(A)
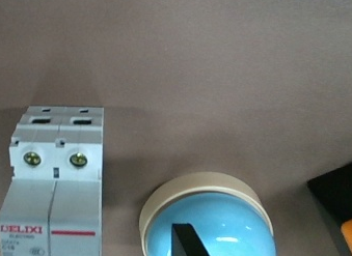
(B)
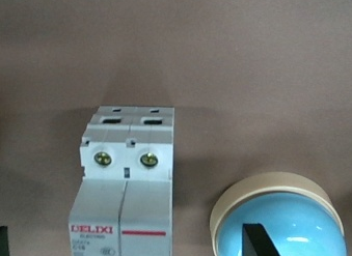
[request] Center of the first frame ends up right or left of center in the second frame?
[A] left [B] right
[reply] [B] right
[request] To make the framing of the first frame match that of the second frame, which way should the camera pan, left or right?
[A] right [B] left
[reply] [B] left
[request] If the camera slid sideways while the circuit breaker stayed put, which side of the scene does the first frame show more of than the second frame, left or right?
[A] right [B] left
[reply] [A] right
